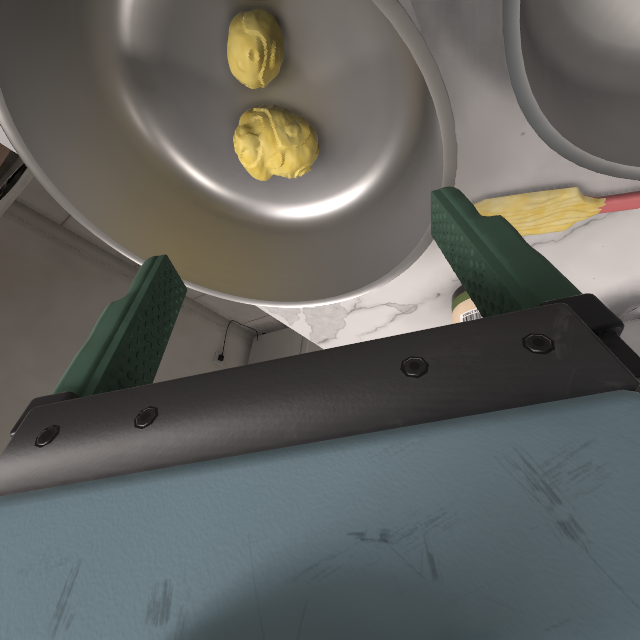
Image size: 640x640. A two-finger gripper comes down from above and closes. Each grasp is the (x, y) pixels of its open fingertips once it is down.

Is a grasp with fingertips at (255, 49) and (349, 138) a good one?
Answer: No

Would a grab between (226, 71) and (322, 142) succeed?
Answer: No

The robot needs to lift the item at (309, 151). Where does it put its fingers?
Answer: [[230, 104], [319, 166]]

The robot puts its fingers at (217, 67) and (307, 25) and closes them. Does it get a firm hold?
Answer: Yes

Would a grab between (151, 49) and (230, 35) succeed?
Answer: No

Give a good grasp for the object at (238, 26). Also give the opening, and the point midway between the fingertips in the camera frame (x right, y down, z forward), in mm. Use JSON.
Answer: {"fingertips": [[213, 12], [297, 72]], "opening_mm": 57, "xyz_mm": [-39, -172, 218]}

